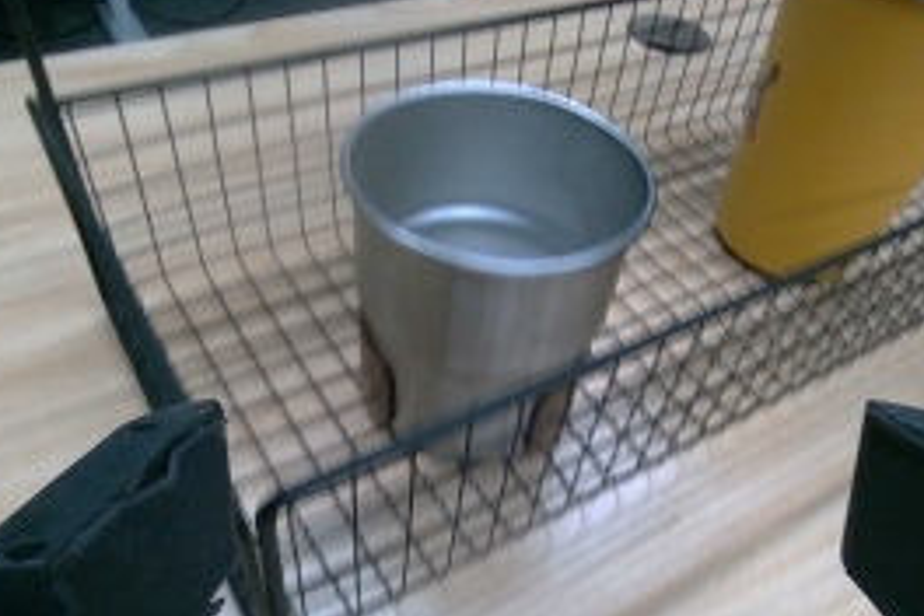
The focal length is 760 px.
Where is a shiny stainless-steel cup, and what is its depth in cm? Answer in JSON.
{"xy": [498, 180], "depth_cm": 23.4}
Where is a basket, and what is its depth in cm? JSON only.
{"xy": [320, 477], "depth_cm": 13.2}
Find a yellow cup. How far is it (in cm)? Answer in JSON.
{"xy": [894, 47], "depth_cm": 22.1}
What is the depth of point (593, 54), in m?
0.406
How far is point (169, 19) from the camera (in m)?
1.603
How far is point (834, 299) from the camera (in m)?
0.300
